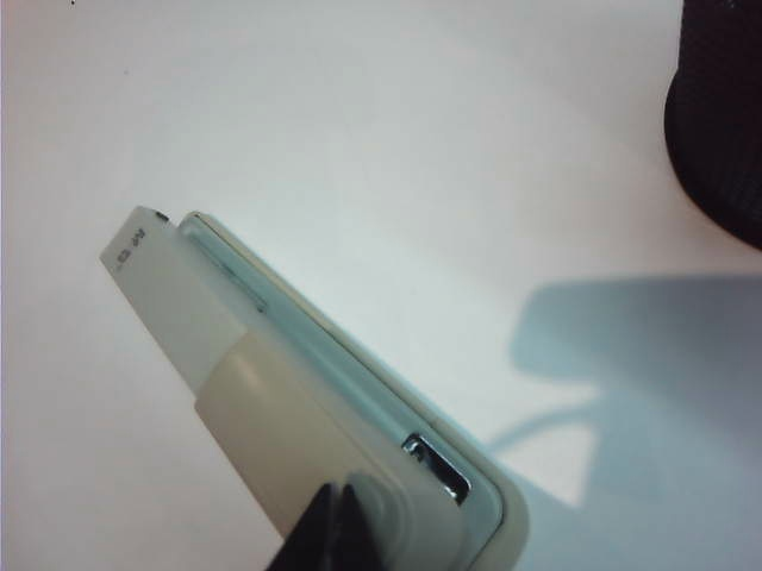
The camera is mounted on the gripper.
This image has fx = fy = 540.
**how much further forward from fingertips to the stapler at (323, 416)
Use centimeters. Round it. Digits only.**
2

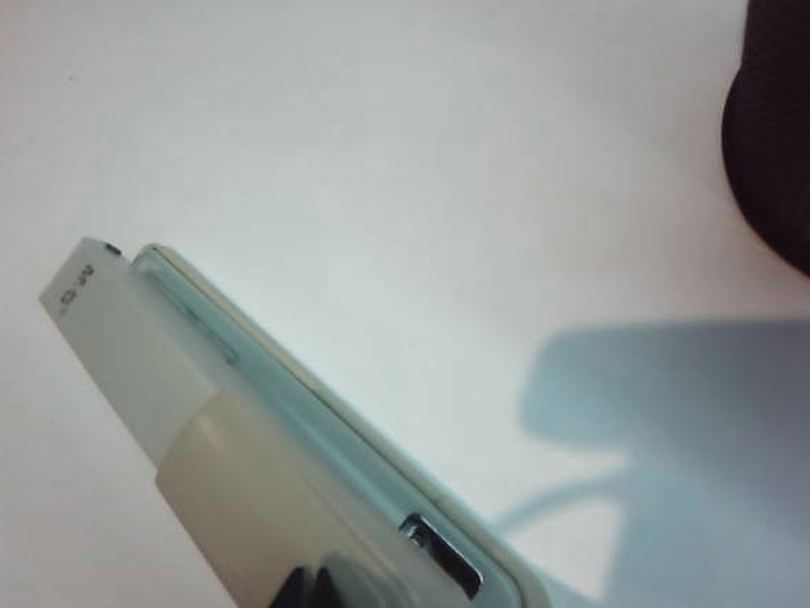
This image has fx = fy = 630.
**how much further forward from fingertips to the stapler at (239, 463)
Use centimeters. Round it. Digits only.**
3

